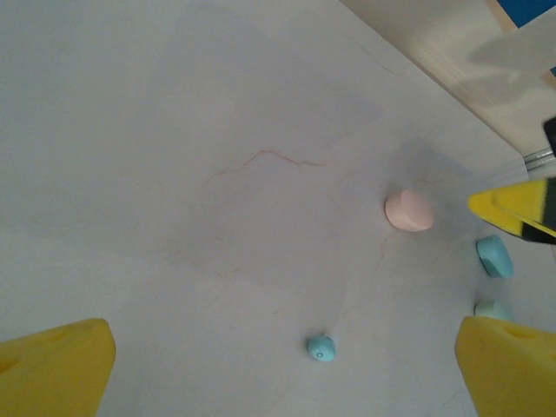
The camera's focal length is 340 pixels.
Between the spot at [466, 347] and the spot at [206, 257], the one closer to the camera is the spot at [466, 347].
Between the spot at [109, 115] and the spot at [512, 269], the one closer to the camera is the spot at [109, 115].
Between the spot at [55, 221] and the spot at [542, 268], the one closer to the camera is the spot at [55, 221].
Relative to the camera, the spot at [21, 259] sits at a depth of 0.164 metres.
